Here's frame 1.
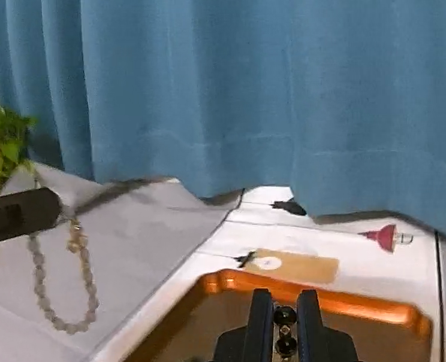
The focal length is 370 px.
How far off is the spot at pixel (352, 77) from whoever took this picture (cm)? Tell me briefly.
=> Close to 43.2 cm.
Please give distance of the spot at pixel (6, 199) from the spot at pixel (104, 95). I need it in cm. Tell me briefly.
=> Approximately 54.6 cm.
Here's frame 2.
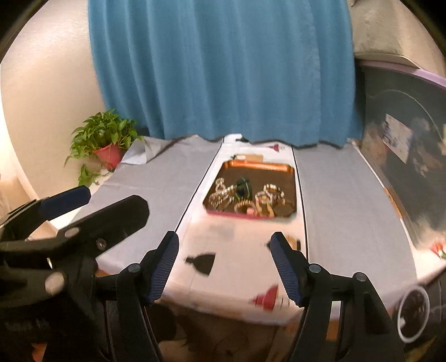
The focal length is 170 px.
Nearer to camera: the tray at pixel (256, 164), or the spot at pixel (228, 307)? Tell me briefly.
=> The spot at pixel (228, 307), I think.
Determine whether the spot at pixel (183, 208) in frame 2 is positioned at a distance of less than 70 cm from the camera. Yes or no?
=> yes
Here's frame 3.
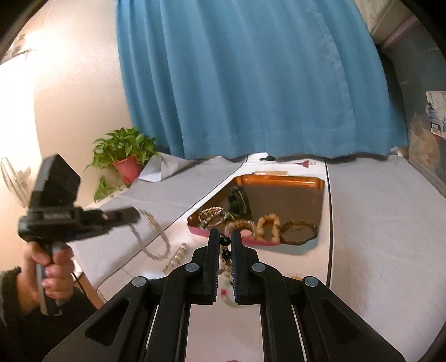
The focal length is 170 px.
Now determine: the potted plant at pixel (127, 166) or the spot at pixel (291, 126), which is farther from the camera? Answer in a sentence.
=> I think the potted plant at pixel (127, 166).
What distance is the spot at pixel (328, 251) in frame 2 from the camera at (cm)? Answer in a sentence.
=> The spot at pixel (328, 251) in frame 2 sits about 31.4 cm away.
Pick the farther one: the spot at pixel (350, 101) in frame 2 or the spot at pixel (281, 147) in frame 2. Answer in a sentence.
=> The farther one is the spot at pixel (281, 147) in frame 2.
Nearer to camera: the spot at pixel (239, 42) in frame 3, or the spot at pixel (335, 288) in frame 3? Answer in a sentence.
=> The spot at pixel (335, 288) in frame 3 is closer to the camera.
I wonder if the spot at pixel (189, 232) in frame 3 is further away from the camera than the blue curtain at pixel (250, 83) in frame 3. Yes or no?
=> no
